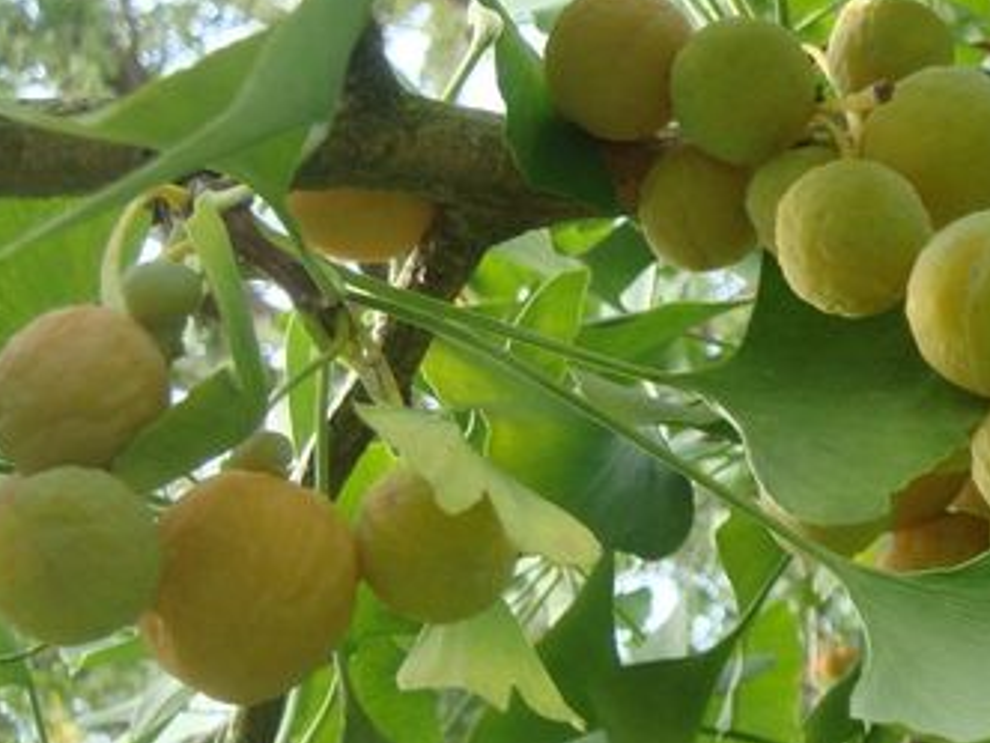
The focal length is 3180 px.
To pick up the large yellow fruit at (251, 586), how wide is it across in inches? Number only.
=> 1.0
